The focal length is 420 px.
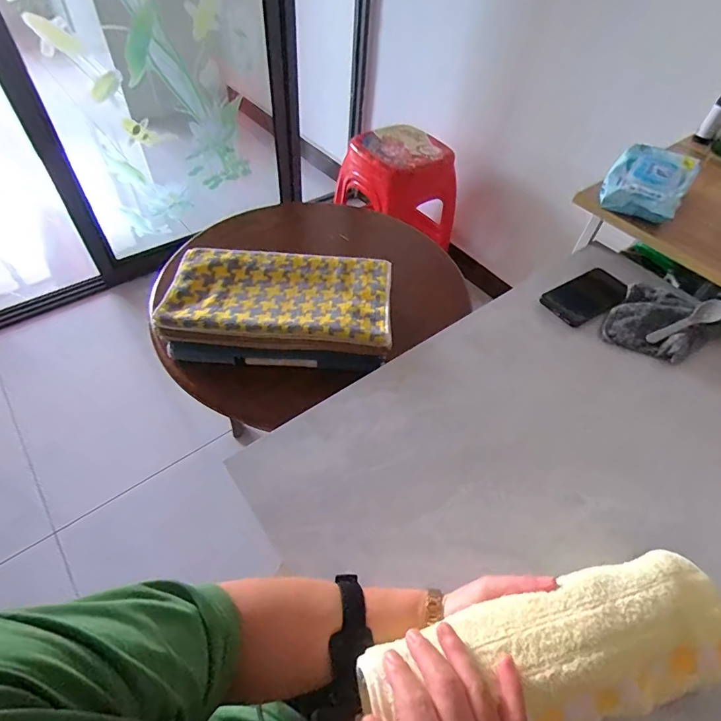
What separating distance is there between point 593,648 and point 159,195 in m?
1.402

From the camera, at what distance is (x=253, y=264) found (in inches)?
26.24

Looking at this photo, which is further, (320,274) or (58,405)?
(58,405)

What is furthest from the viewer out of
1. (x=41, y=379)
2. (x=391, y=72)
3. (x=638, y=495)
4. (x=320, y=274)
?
(x=391, y=72)

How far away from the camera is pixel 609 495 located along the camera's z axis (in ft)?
1.632

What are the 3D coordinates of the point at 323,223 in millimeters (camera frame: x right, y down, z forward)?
(-76, -281, 862)

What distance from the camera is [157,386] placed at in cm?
163.3

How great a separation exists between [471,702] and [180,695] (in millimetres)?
179

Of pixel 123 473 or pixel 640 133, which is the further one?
pixel 123 473

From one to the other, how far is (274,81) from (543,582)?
5.322 feet

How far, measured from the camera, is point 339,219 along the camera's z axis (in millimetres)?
861

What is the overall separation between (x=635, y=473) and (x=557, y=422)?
0.338 ft

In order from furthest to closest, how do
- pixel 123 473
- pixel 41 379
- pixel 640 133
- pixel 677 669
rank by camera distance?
pixel 123 473
pixel 41 379
pixel 640 133
pixel 677 669

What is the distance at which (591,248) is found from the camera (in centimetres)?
76.9

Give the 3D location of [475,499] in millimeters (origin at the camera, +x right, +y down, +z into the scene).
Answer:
(131, 159, 481)

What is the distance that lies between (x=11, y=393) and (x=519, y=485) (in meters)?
1.545

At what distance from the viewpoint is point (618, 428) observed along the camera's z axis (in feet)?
1.794

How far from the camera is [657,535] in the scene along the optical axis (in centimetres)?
46.9

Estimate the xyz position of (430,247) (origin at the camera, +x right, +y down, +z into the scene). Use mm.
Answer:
(143, -230, 855)

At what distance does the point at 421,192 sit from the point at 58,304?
3.703 feet

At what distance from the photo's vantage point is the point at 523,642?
31.2 cm

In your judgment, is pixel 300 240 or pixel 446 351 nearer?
pixel 446 351

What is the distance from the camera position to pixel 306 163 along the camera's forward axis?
63.25 inches
